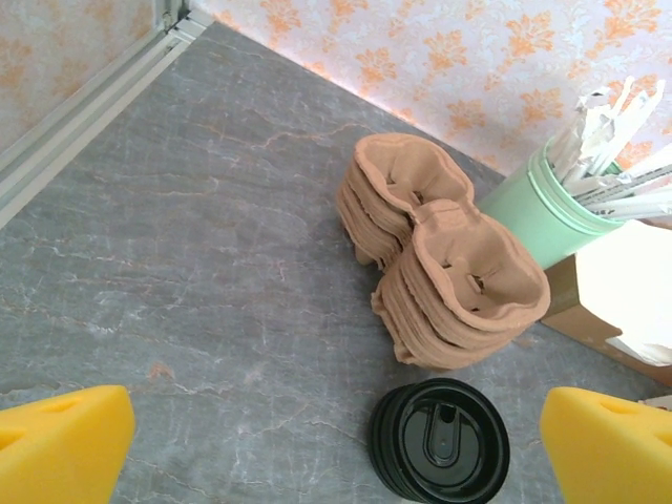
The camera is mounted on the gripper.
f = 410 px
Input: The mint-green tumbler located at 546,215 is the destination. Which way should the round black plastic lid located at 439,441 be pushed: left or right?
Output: Right.
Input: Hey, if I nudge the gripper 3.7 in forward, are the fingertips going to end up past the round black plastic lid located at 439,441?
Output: No.
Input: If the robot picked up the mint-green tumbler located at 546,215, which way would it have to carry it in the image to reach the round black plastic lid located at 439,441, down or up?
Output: Down.
